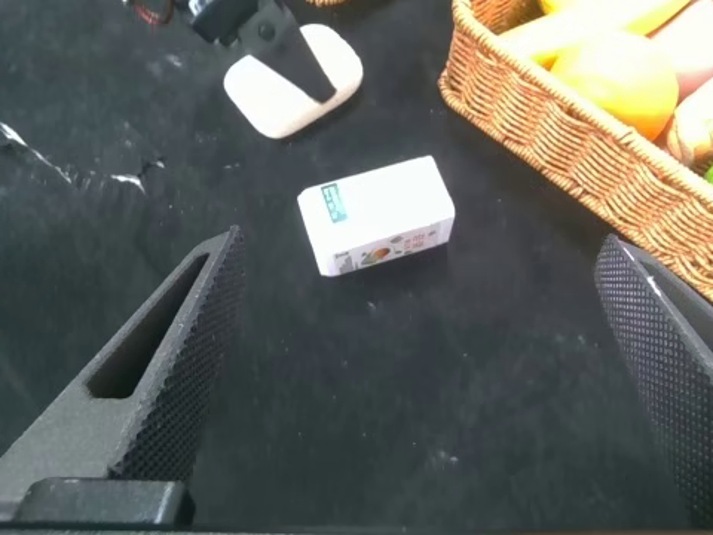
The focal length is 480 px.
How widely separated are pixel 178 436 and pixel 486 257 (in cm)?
24.1

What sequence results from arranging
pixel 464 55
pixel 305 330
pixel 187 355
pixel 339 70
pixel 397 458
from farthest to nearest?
pixel 339 70 > pixel 464 55 > pixel 305 330 > pixel 397 458 > pixel 187 355

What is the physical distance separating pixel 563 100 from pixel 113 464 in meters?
0.273

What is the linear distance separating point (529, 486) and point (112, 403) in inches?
9.12

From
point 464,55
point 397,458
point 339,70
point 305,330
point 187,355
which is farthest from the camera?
point 339,70

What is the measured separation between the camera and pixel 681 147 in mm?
273

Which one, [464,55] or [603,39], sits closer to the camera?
[603,39]

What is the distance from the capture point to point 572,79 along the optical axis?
0.270 metres

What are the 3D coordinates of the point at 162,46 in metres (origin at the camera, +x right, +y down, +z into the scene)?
(-0.143, -0.163, 0.364)

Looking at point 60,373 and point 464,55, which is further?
point 464,55

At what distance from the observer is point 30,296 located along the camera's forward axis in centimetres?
29.1

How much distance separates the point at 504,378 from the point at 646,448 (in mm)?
84

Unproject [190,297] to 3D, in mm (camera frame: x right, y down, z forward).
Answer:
(-33, 6, 99)

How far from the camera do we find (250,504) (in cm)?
24.5

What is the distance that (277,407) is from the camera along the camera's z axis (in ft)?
0.864

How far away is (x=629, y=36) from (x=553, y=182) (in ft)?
0.306

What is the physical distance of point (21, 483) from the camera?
0.067 meters

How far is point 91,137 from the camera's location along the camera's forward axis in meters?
0.334

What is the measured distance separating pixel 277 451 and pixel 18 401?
0.468ft

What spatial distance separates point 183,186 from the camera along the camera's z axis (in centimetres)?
31.8

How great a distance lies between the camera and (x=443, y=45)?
36.4 centimetres

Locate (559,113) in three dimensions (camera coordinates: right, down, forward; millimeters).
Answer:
(118, -89, 273)

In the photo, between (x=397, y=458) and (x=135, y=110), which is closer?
(x=397, y=458)
